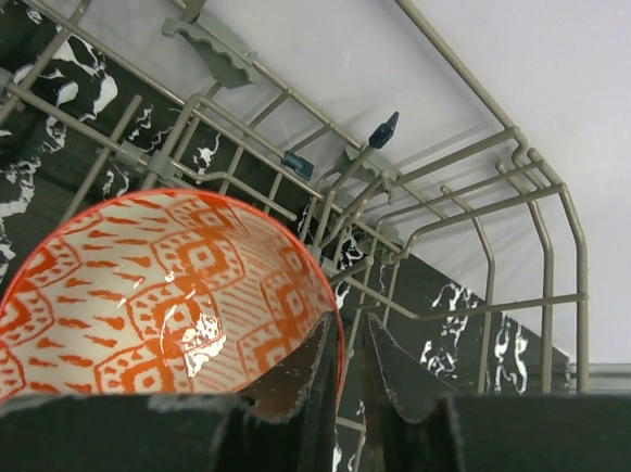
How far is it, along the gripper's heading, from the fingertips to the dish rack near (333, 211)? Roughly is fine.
0.14 m
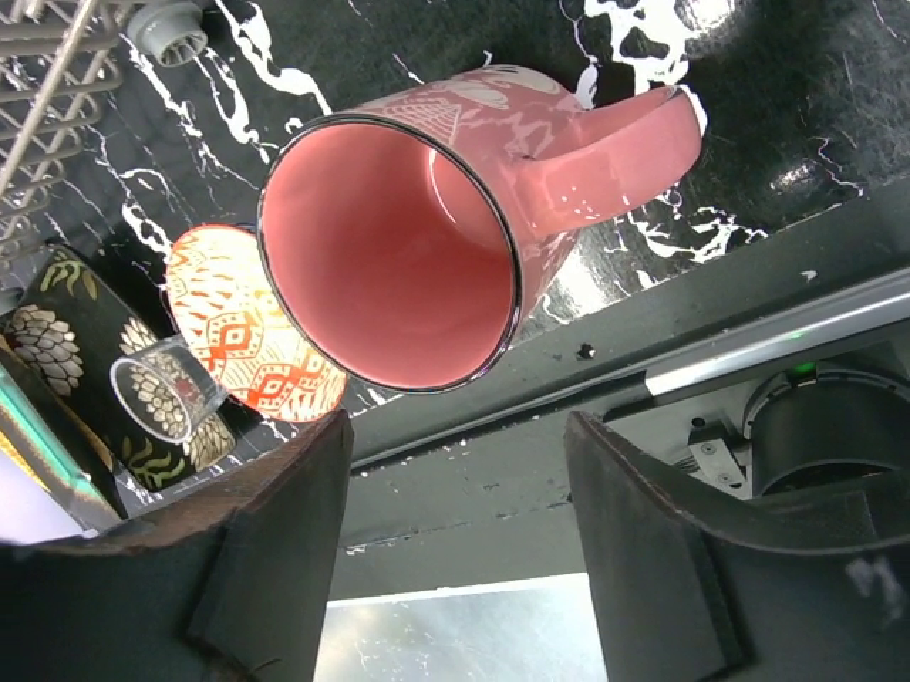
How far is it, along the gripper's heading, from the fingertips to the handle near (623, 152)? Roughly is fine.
0.03 m
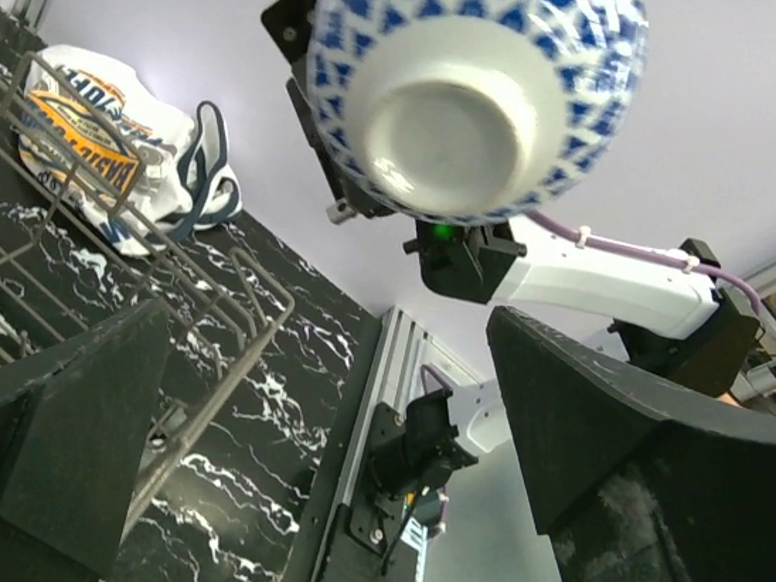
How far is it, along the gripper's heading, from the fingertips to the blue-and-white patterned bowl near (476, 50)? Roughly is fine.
0.06 m
